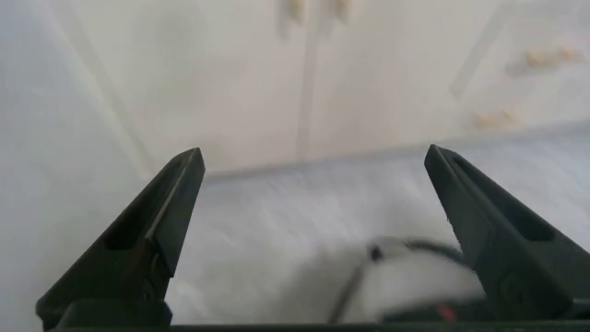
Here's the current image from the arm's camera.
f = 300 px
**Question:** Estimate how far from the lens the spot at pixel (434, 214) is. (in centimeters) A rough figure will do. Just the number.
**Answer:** 95

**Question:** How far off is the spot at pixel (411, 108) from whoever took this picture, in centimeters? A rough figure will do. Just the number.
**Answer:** 79

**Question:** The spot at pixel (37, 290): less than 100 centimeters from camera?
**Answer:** yes

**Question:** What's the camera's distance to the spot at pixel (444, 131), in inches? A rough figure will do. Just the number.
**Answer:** 36

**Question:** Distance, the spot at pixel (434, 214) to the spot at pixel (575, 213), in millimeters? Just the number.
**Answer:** 490

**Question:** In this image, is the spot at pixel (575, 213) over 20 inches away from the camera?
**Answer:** yes

